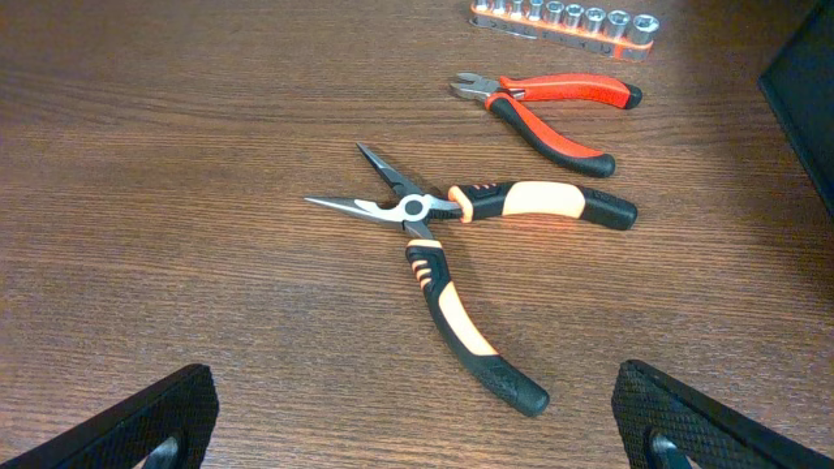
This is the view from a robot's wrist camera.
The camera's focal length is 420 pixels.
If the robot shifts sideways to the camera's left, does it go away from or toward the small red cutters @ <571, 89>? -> Away from
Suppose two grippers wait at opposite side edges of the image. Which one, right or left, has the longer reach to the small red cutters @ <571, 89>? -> Left
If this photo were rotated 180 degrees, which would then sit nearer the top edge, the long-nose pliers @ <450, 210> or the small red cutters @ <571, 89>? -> The long-nose pliers
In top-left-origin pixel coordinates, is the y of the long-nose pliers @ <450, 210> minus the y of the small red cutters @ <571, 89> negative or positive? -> Positive
